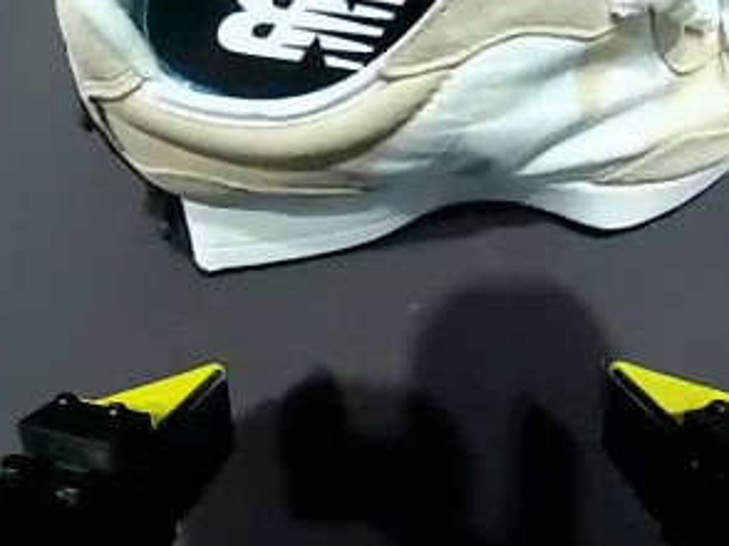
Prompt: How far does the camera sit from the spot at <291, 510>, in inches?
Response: approx. 6.9 inches

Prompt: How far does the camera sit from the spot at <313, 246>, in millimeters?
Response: approx. 189 millimeters

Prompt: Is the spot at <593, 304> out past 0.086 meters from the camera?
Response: yes

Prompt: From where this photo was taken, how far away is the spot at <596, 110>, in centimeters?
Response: approx. 13.3 centimeters

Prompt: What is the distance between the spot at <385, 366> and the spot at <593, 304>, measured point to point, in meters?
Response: approx. 0.080 meters

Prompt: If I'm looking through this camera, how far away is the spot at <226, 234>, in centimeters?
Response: approx. 18.0 centimeters

